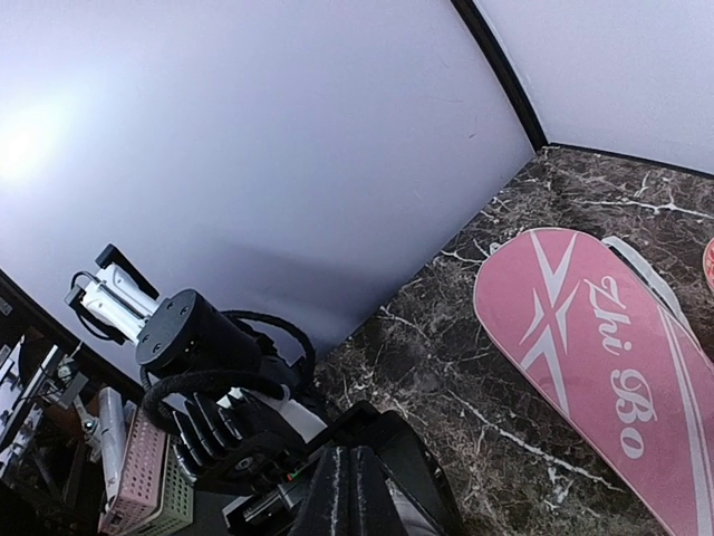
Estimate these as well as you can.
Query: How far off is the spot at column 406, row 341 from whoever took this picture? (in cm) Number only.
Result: 62.8
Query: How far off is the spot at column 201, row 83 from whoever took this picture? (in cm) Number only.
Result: 54.5
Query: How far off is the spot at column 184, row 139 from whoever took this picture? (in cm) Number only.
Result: 56.7
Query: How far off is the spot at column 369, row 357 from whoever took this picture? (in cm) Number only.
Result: 65.7
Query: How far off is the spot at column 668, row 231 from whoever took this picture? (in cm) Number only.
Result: 41.2
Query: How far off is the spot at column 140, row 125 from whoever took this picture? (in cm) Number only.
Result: 53.3
